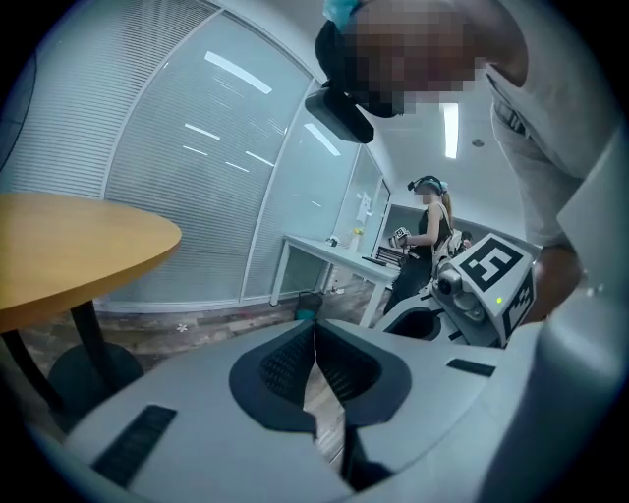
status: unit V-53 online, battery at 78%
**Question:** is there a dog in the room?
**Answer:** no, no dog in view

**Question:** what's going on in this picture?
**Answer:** a gripper points into an office-like room with frosted glass walls, a round wooden table, a white desk, and people wearing headsets, one of them leaning in close.

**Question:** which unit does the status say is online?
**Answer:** V-53

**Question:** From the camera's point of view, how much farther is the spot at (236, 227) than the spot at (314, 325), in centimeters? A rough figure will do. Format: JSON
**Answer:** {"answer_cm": 95}

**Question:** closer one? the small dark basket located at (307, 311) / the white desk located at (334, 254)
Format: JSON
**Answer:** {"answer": "white desk"}

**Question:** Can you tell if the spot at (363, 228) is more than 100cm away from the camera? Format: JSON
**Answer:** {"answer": true}

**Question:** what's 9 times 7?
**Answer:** 63

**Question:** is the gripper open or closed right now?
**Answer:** mostly closed, tips together

